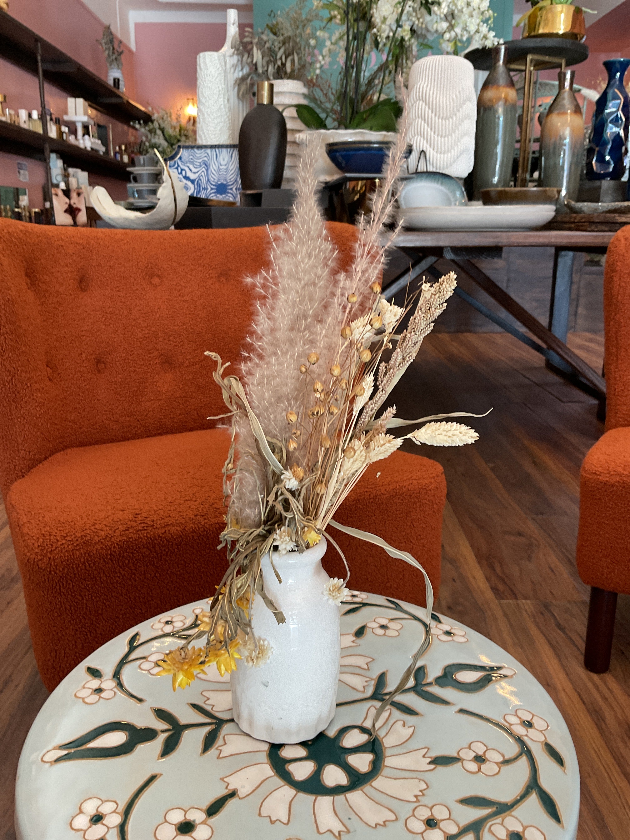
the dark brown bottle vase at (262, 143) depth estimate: 1.94 metres.
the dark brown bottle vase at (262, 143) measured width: 0.10 metres.
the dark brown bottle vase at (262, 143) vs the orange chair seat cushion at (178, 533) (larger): The orange chair seat cushion.
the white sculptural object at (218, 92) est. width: 0.12 metres.
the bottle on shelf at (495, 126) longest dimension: 0.34 metres.
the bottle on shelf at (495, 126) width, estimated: 0.08 metres.
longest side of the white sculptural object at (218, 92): 0.32 metres.
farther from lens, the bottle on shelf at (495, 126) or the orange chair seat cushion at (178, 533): The bottle on shelf.
